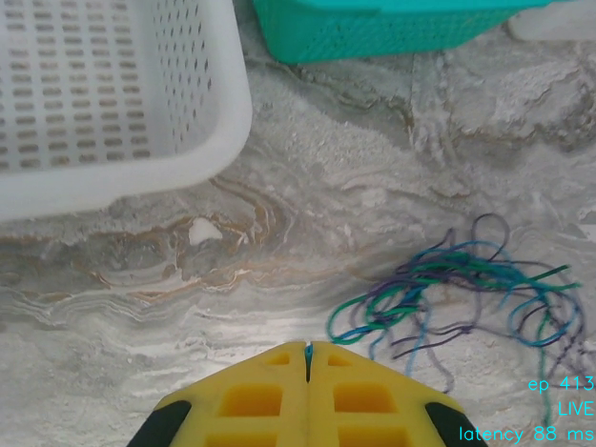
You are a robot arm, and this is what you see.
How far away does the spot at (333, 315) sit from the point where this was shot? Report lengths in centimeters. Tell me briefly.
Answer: About 26.2 cm from the camera.
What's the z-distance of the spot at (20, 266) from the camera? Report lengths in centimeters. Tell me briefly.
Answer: Its depth is about 21.7 cm.
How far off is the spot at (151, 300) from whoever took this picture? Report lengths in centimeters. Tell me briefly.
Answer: Close to 23.2 cm.
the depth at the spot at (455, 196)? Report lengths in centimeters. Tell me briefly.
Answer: It's about 31.7 cm away.
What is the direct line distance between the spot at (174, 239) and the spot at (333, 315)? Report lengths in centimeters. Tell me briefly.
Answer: Somewhere around 11.9 cm.
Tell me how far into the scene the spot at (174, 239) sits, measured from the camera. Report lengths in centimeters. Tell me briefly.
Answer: The spot at (174, 239) sits about 24.5 cm away.
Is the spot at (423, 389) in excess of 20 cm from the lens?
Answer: no
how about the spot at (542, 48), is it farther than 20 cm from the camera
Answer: yes
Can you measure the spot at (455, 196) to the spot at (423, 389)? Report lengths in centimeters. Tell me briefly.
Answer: ~27.9 cm
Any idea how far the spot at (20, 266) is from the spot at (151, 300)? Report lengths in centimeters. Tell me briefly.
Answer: Somewhere around 7.6 cm.
